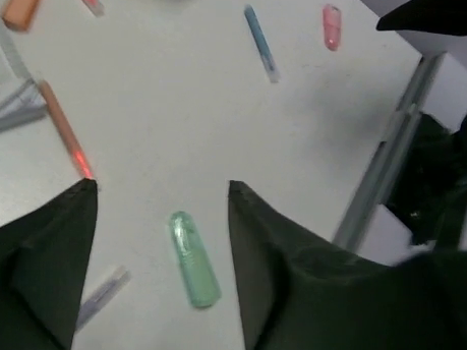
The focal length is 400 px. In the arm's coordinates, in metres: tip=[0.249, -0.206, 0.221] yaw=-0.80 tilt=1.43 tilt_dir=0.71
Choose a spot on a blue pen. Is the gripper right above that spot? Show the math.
Blue pen: at (266, 53)
Spot straight below the gripper: (75, 288)
Offset right in the picture: about 0.203 m
Offset up in the picture: about 0.304 m
Picture right, in the arm's axes = (cos(yaw), sin(yaw)) = (cos(-0.80), sin(-0.80)) = (0.697, -0.717)
Picture up, in the arm's axes = (-sin(yaw), cos(yaw)) = (0.717, 0.697)
Move = offset right * picture right + offset up * picture up = 0.203 * (0.697, -0.717) + 0.304 * (0.717, 0.697) = (0.359, 0.066) m
Target = tip + move = (0.249, -0.206) + (0.359, 0.066) = (0.608, -0.140) m
Length of the move = sqrt(0.359^2 + 0.066^2) = 0.365 m
Lined up (within 0.02 m)? 0.365 >= 0.02, so no
